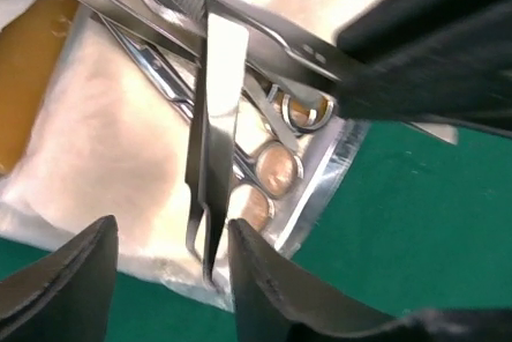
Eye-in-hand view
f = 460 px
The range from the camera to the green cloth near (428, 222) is 26 centimeters.
